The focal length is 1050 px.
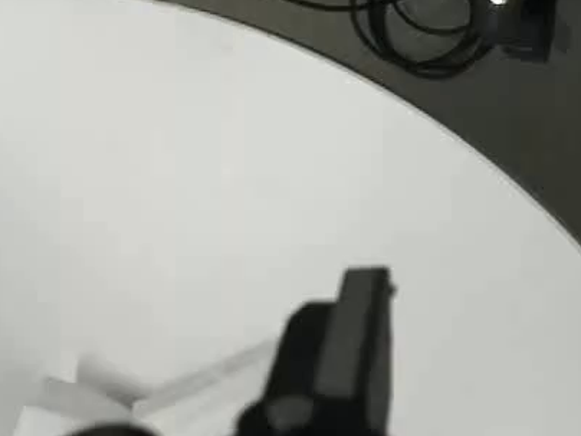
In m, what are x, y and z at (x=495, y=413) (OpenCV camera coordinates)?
(0.115, 0.110, 0.585)

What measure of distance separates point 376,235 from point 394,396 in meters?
0.093

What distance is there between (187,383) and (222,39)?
0.647ft

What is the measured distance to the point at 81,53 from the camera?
0.633m

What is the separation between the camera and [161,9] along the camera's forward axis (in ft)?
2.018

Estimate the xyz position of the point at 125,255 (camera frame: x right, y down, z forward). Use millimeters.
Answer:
(-93, 21, 641)

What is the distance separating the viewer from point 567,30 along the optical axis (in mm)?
1244

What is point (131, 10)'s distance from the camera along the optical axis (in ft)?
2.039

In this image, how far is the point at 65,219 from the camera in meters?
0.650

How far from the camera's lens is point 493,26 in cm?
37.6

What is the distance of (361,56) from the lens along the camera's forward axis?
1.330m

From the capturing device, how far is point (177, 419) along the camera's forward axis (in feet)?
1.969

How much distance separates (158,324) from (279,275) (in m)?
0.080

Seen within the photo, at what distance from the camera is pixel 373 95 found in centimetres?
58.2

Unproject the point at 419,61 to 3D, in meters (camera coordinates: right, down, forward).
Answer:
(0.160, -0.195, 1.299)

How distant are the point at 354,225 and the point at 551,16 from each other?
0.695ft

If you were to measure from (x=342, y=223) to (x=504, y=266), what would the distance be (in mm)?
94
